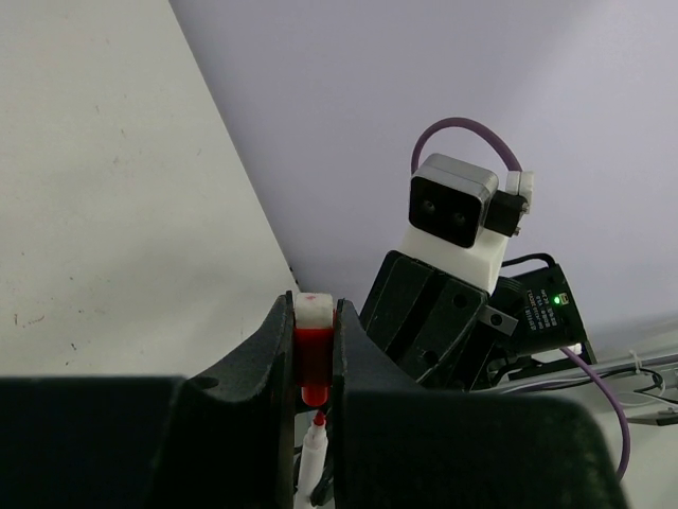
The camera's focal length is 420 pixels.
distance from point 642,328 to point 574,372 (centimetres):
21.8
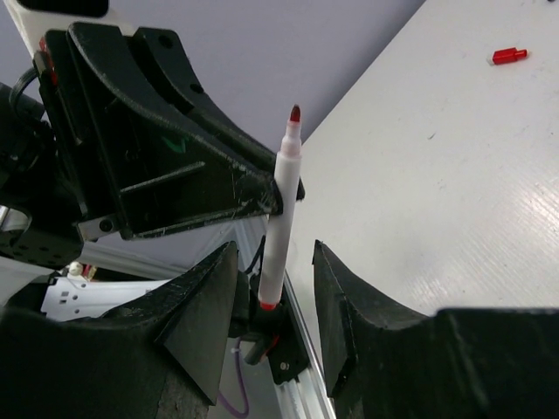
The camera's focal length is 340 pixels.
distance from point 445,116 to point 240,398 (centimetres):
53.5
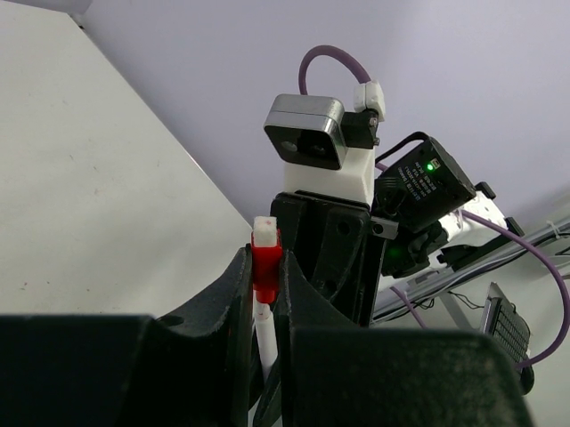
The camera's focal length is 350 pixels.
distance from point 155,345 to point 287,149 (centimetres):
18.7
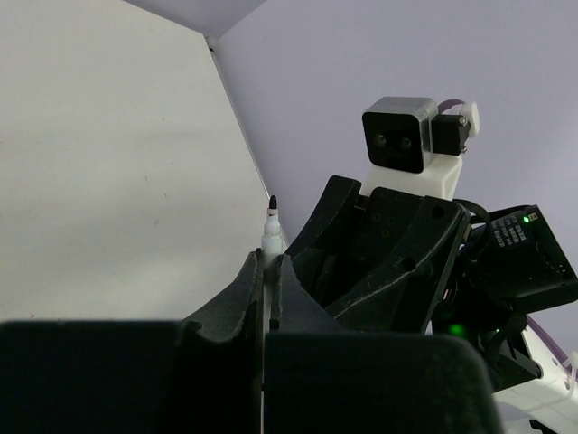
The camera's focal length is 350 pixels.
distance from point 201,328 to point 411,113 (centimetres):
18.0
